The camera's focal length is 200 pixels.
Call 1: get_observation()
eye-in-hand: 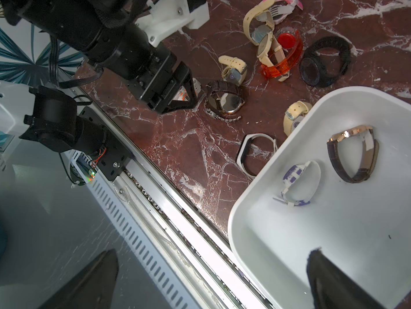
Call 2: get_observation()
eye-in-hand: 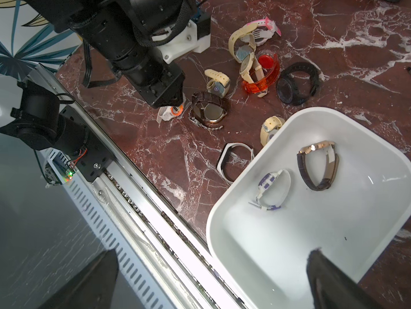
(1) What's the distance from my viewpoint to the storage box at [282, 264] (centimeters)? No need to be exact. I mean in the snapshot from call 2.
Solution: ~28 cm
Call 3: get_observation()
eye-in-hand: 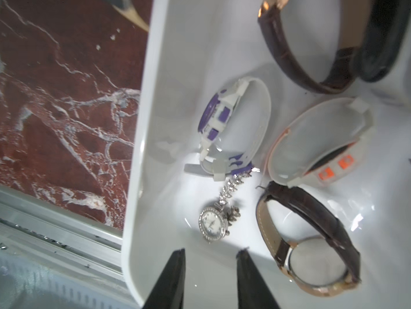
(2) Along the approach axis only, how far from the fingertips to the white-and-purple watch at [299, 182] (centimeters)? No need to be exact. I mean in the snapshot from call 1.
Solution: ~17 cm
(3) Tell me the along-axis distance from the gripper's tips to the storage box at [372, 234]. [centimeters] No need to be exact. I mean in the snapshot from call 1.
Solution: ~11 cm
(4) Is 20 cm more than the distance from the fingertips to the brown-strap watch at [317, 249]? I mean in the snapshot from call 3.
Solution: Yes
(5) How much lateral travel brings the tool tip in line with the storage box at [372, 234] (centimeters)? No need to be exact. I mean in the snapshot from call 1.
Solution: 20 cm right
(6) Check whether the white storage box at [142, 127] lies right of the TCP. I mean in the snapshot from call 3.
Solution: No
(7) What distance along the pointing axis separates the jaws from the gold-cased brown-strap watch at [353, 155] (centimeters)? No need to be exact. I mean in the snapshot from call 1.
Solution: ~17 cm
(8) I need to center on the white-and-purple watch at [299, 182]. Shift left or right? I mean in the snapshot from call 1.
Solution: Right
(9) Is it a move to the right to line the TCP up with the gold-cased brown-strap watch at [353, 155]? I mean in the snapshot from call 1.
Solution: Yes
